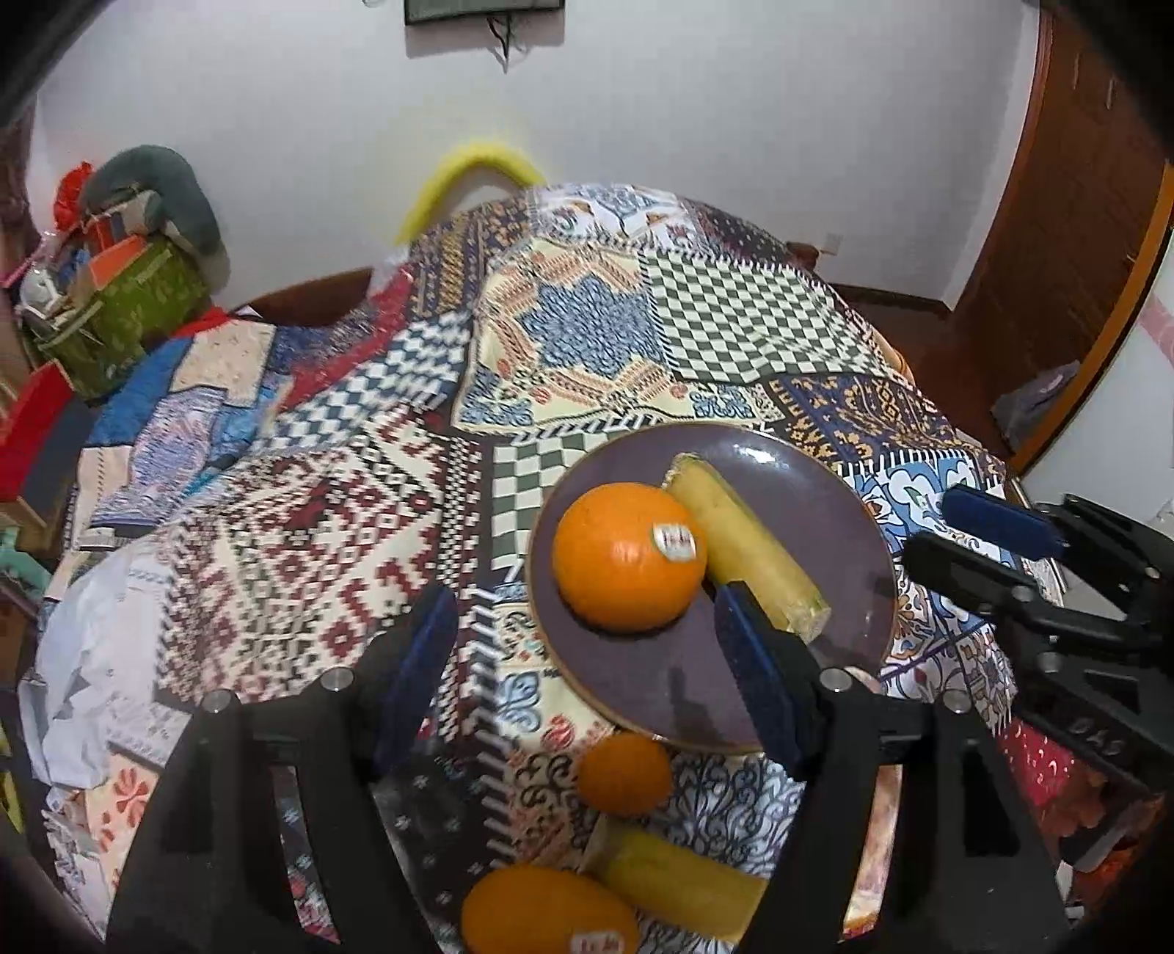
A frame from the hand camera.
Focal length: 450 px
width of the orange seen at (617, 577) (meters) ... 0.064
